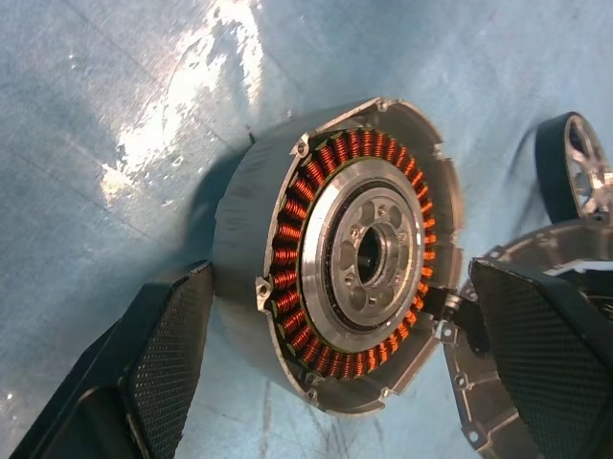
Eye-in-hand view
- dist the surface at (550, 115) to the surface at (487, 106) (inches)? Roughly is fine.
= 3
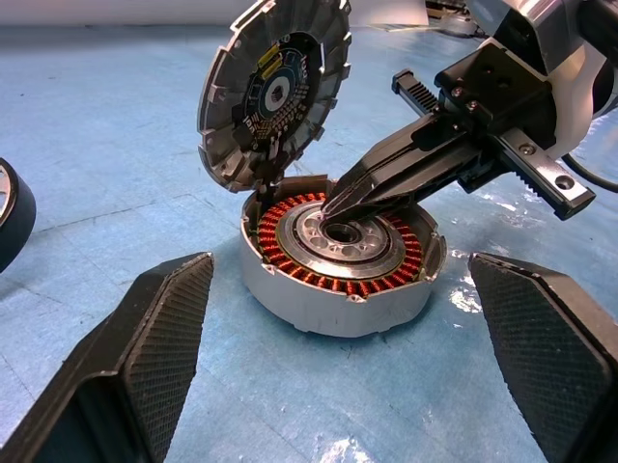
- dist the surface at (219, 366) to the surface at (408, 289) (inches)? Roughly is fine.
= 3
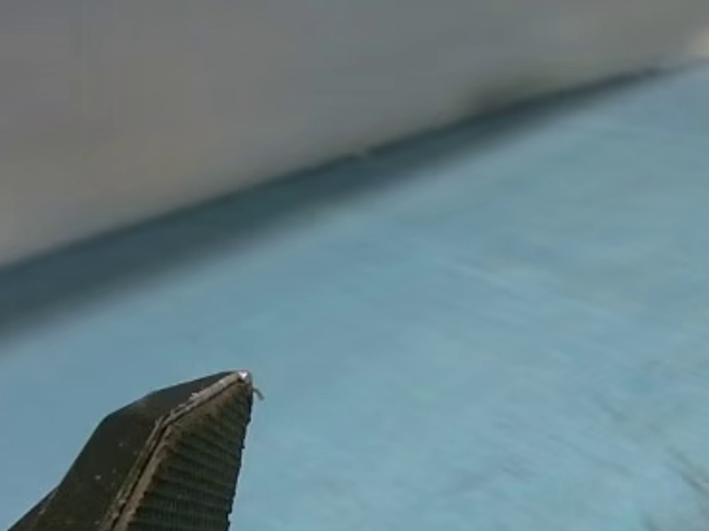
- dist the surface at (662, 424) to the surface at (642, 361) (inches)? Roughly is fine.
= 2
